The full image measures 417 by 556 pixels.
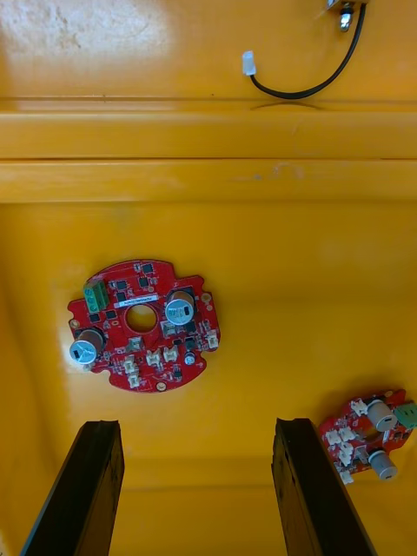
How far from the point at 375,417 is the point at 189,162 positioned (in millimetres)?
221

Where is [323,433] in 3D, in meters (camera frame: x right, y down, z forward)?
(0.092, 0.123, 0.253)

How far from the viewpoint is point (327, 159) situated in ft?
0.39

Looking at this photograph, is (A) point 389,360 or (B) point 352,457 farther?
(B) point 352,457

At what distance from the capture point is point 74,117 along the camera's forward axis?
0.367 ft

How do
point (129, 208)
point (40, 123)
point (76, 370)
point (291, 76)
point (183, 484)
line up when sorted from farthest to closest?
point (183, 484) > point (76, 370) > point (129, 208) > point (291, 76) > point (40, 123)

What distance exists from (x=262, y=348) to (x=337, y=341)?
52 millimetres

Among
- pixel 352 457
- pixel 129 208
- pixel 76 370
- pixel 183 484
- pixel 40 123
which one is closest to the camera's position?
pixel 40 123

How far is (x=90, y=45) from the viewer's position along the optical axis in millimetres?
158

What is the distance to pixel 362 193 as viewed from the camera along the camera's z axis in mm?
125

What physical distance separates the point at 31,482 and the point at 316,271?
0.26 meters

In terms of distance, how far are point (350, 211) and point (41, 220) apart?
0.18m

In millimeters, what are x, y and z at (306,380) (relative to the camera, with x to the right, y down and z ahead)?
(77, 81, 248)

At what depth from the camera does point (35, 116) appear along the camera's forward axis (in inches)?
4.37

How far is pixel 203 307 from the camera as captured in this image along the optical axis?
0.21 metres

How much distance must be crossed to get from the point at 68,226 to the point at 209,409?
16.8cm

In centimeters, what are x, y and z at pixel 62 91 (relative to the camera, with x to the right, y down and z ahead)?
(-6.8, -8.7, 16.6)

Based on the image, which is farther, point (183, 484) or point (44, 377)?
point (183, 484)

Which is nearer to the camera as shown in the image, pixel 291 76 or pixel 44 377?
pixel 291 76

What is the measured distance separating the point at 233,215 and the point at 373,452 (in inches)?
9.00

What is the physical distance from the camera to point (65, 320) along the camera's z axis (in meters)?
0.22

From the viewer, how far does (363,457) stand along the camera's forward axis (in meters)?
0.27

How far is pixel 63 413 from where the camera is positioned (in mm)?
258
